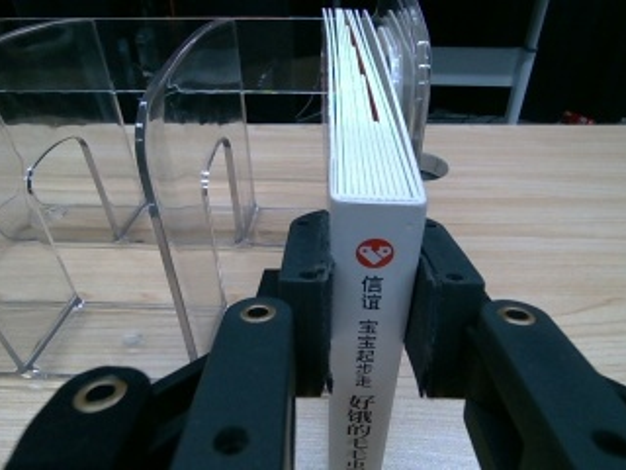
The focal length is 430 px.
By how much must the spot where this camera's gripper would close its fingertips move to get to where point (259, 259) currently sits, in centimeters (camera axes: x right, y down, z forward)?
(-4.5, 0.6, 14.9)

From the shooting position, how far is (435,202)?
0.304 m

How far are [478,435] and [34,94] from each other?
22.1 cm

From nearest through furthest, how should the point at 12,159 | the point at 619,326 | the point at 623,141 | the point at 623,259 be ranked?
1. the point at 12,159
2. the point at 619,326
3. the point at 623,259
4. the point at 623,141

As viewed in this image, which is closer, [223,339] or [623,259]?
[223,339]

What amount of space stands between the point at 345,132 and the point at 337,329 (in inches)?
1.65

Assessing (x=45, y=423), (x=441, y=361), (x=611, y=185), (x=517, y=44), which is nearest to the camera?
(x=45, y=423)

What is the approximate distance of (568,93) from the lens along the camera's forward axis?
6.346ft

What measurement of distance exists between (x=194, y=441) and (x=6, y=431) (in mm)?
183

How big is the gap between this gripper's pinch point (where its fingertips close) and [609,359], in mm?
161

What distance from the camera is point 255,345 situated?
0.064 meters

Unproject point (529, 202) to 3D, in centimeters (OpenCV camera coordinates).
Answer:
(15.7, -2.3, 30.1)

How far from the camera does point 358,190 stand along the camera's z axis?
2.97 inches

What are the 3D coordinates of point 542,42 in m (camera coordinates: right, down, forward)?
(1.005, -0.842, 1.811)

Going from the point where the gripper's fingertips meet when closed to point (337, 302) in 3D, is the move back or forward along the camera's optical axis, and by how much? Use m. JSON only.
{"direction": "back", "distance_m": 0.028}

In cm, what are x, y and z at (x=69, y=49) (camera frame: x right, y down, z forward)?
(-12.2, -9.3, 21.6)

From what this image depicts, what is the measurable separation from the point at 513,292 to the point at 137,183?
242 mm

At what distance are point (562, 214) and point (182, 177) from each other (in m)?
0.258

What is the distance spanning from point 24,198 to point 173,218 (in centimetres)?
9.1

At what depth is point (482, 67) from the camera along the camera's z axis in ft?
5.467

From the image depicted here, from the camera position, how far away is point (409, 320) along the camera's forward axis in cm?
8.6

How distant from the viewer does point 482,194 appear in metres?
0.311

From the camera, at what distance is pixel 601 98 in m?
1.927

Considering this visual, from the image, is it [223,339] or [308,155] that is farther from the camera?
[308,155]

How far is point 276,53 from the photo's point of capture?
234mm

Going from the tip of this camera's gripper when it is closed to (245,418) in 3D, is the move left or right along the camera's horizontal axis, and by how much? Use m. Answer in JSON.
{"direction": "left", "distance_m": 0.021}
